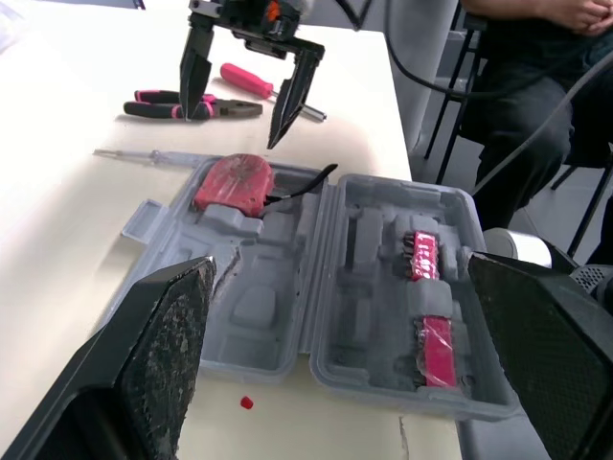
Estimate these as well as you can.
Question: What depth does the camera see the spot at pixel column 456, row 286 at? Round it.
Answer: 27 cm

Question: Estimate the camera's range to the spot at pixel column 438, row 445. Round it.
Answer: 20 cm

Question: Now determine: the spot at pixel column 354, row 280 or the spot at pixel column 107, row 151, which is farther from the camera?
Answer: the spot at pixel column 107, row 151

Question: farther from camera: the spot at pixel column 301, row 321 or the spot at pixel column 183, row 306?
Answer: the spot at pixel column 301, row 321

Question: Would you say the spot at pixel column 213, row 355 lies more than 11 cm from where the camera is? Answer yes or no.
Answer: yes

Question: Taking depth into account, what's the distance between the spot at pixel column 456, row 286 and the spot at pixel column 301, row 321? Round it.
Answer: 12 cm

